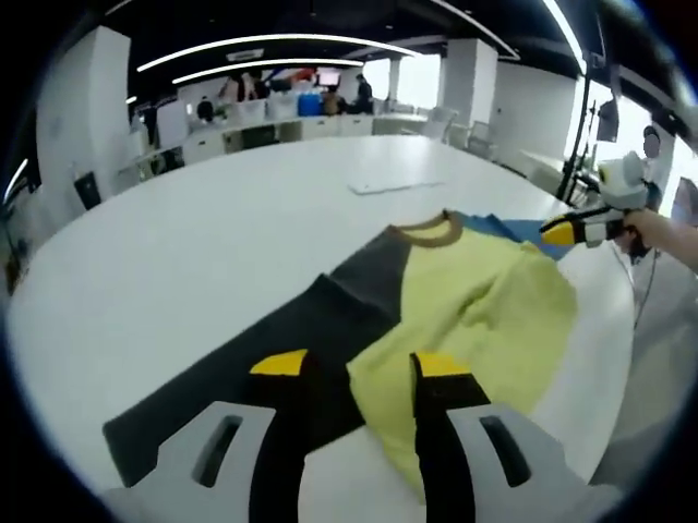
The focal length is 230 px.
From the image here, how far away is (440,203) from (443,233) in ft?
0.404

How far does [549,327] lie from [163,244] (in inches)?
22.79

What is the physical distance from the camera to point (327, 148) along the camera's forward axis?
29.74 inches

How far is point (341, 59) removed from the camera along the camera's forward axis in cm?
436.8

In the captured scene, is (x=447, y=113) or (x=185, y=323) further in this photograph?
(x=447, y=113)

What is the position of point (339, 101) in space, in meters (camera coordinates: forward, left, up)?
(2.060, 0.199, 1.634)

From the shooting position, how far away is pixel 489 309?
206mm

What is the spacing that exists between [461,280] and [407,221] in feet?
0.473

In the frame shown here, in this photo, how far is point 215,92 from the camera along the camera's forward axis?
373.6 cm

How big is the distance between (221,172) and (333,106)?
194.5cm

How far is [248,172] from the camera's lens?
0.548m

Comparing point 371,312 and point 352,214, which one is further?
point 352,214

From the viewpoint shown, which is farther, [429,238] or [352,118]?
[352,118]

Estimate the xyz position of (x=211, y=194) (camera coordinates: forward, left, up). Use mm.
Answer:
(442, 340, 141)

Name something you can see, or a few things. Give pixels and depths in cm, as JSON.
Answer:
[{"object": "white table", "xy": [195, 240], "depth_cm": 30.2}, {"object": "garment", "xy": [457, 304], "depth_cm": 20.5}]

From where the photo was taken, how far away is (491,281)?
0.225 m

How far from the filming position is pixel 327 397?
15.1 cm

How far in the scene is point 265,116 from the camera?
5.996ft
